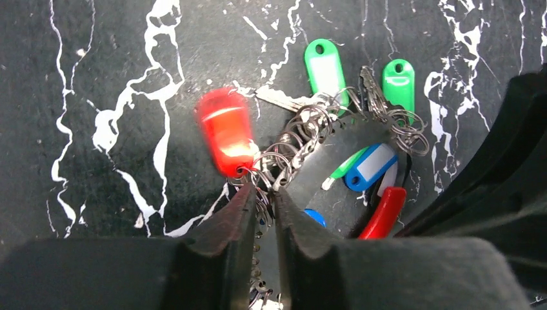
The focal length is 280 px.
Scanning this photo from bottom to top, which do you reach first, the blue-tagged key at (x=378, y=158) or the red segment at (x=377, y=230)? the red segment
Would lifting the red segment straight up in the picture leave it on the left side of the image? no
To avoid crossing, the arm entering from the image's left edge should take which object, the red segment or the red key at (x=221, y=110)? the red key
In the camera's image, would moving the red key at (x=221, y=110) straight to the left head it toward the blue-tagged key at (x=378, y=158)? no
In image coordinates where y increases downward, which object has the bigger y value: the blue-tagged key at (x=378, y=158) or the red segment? the red segment
